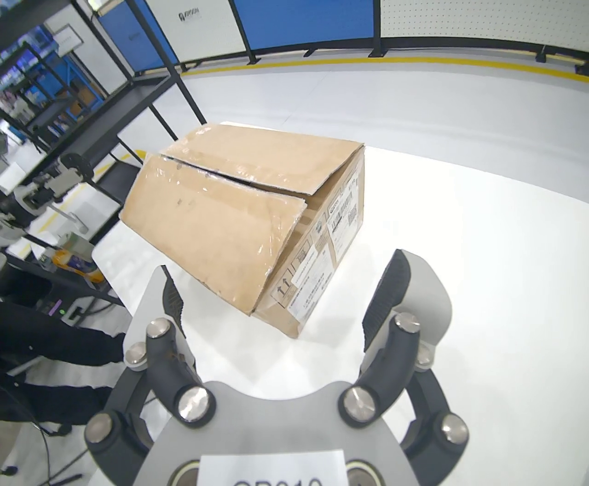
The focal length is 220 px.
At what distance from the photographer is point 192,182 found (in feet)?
0.993

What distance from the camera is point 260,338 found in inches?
13.99

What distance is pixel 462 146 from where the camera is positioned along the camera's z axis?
1184 mm

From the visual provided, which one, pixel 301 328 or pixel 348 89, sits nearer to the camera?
pixel 301 328

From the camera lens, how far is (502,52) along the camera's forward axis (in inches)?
57.10

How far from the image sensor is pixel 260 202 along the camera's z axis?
0.804ft

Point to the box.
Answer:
[239, 216]

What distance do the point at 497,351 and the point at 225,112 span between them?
2.557 meters

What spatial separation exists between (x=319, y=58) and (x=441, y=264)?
8.870 ft

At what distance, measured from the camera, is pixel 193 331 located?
1.288 ft

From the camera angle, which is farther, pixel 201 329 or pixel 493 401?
pixel 201 329

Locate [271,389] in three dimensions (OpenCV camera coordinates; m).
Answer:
(-0.024, 0.208, 0.314)

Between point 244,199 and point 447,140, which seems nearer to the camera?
point 244,199

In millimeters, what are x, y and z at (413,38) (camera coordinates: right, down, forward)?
(1031, -1669, 1665)

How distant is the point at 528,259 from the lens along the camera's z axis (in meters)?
0.291

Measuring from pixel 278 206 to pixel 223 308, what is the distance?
0.250 m

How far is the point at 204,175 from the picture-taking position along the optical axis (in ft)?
0.971

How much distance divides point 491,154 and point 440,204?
1.166 meters
